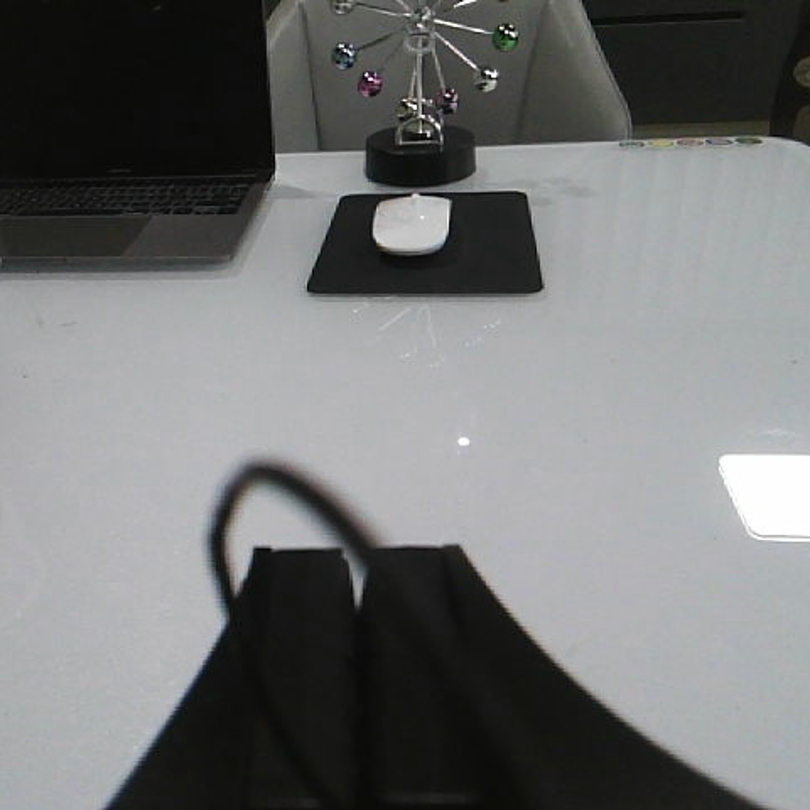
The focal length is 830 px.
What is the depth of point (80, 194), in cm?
76.2
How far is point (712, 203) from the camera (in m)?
0.685
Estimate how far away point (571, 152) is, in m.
0.826
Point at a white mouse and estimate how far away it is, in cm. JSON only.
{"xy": [410, 223], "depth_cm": 62.9}
